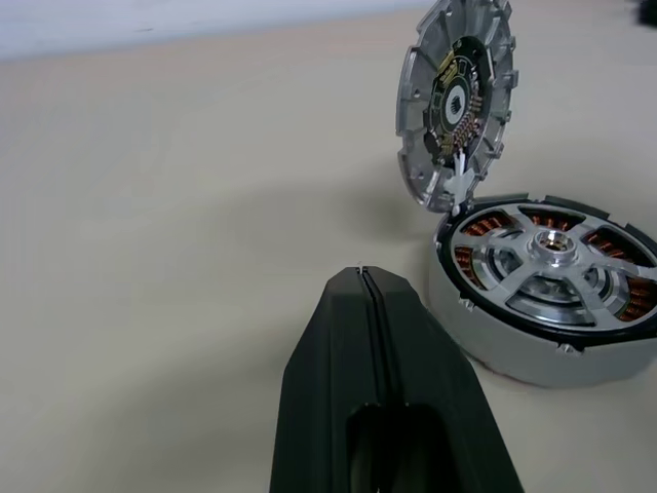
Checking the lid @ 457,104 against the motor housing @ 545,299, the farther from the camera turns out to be the lid.
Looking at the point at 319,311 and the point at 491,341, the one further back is the point at 491,341.
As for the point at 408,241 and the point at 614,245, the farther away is the point at 408,241.
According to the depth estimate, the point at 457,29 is 0.155 m from the camera.
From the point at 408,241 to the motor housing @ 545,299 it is 0.080 m.
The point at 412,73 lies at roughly 0.142 m from the camera.
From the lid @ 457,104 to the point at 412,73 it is 0.044 m.
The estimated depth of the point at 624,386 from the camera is 0.147 m.
